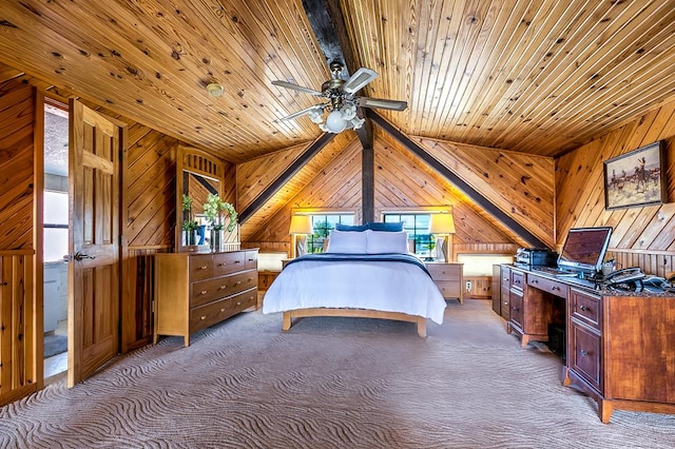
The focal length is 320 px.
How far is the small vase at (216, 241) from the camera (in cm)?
395.2
